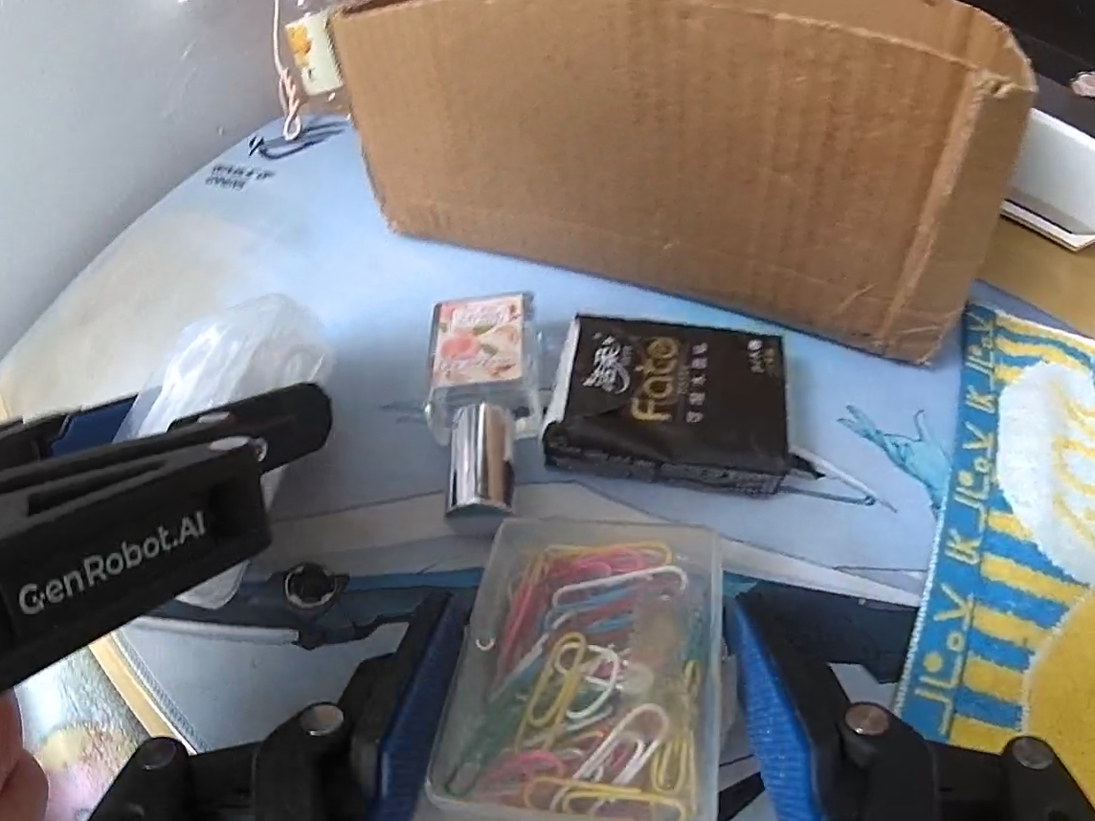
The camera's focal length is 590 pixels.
<question>Would the cardboard box at (789, 140) get closer to the centre if the camera's view shifted right?</question>
<answer>Yes.</answer>
<question>Would the cardboard box at (789, 140) be left of centre in a horizontally flipped copy of this image?</question>
<answer>Yes.</answer>
